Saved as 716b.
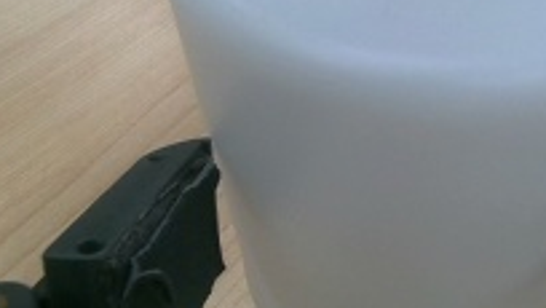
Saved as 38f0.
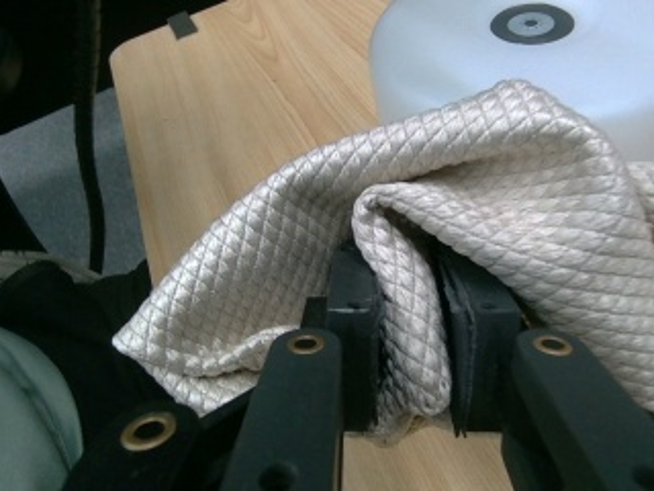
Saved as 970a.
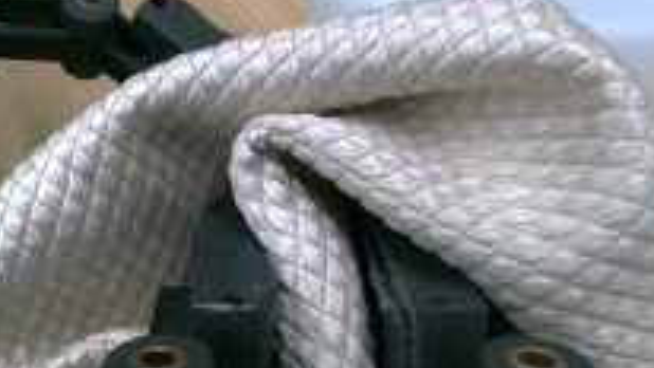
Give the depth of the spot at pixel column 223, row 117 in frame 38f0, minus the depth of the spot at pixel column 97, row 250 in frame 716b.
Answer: 25.4 cm.
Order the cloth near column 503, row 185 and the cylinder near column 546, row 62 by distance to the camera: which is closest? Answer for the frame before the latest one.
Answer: The cloth.
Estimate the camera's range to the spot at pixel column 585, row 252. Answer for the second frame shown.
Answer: 6.9 cm.
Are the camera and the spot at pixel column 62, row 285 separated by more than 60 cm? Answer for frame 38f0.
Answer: No.
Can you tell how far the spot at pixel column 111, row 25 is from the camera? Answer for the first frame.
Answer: 26.0 cm.
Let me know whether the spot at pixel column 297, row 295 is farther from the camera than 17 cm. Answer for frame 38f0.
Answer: No.
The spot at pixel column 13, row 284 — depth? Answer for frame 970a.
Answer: 8.3 cm.
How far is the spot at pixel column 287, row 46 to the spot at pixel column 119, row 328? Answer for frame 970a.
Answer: 4.5 cm.
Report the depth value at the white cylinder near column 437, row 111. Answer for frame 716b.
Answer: 6.4 cm.
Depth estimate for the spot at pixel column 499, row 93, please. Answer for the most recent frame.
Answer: 8.1 cm.
